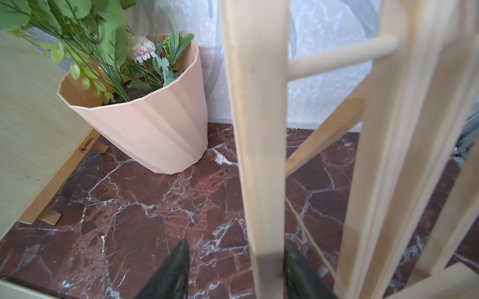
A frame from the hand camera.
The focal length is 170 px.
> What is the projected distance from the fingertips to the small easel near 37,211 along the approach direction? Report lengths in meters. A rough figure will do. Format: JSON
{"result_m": 0.14}
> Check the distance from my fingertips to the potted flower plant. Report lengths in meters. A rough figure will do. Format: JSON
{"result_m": 0.28}
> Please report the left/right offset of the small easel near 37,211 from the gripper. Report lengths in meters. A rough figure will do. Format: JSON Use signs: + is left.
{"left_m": 0.33}
